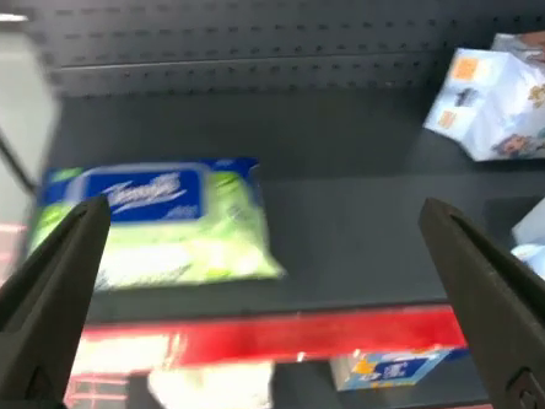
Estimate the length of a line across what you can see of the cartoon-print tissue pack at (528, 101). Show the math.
True span ≈ 11.6 cm
Edge pixels: (525, 34), (531, 157)
Span in the image = sqrt((531 - 525)^2 + (157 - 34)^2) = 123 px
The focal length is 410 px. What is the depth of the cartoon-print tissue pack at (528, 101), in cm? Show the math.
Depth = focal length * true span / span in the image = 410 * 11.6 / 123 = 38.7 cm
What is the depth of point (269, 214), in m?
0.374
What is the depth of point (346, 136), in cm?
43.9
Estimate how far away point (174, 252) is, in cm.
29.6
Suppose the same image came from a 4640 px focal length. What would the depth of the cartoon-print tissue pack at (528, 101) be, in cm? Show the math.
Depth = focal length * true span / span in the image = 4640 * 11.6 / 123 = 437.6 cm
